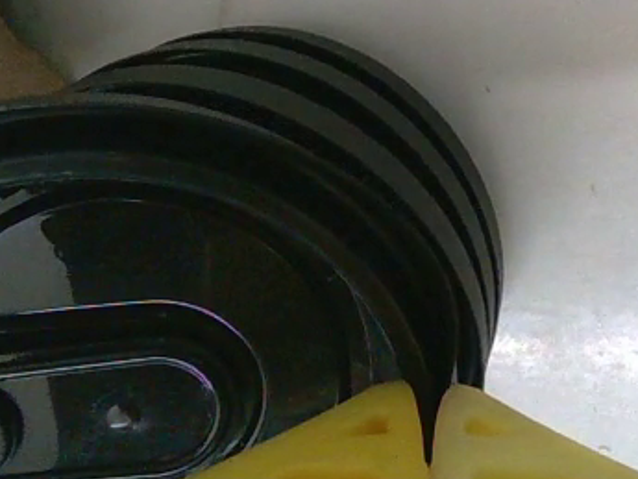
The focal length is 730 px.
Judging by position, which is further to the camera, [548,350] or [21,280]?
[548,350]

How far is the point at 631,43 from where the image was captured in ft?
0.37

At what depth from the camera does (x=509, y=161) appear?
0.13 metres

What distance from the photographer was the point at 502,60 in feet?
0.41

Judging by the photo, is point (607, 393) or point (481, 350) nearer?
point (481, 350)

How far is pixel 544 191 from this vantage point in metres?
0.13

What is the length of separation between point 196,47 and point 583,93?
6.6cm

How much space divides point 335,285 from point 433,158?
0.097ft

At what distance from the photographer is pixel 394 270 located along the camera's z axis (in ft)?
0.29

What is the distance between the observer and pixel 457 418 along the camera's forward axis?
0.08 m

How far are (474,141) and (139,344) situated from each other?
0.227 ft

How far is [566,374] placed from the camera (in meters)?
0.15

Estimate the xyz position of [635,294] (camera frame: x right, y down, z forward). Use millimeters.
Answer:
(60, 11, 132)

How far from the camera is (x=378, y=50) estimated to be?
0.442 ft

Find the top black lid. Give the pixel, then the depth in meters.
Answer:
[110, 391], 0.105 meters

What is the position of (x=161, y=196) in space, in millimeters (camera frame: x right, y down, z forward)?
(-19, -6, 95)

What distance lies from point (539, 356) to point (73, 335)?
0.09m
